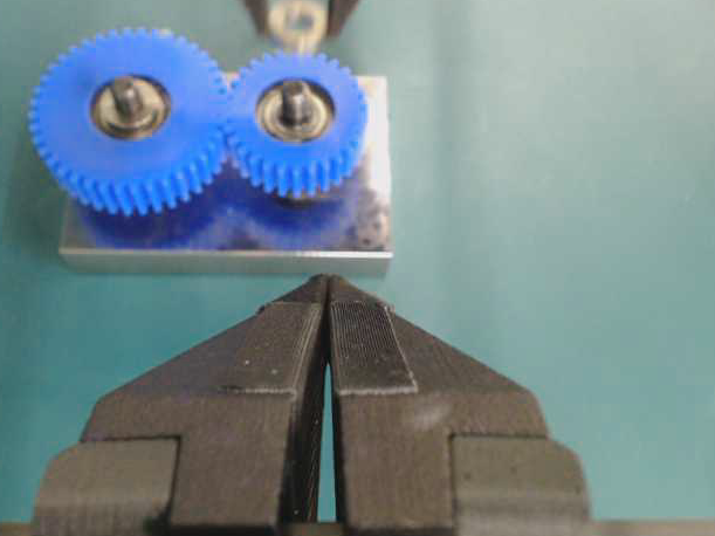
Q: What is the depth value of the spot at <136, 50>?
A: 32.1 cm
Q: distance camera the grey metal base plate near <225, 256>
A: 33.5 cm
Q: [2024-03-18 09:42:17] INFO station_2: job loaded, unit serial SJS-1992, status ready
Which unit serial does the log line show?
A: SJS-1992
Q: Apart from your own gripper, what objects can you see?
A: Two gears and a metal base plate
Q: how much further is the spot at <688, 136> than the smaller gear near <297, 123> from the cam
A: 9.3 cm
Q: At what distance from the camera does the larger gear near <130, 121> appear?
A: 30.5 cm
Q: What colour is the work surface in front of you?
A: The work surface is a teal green.
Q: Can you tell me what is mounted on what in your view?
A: The two gears are mounted on the metal base plate.
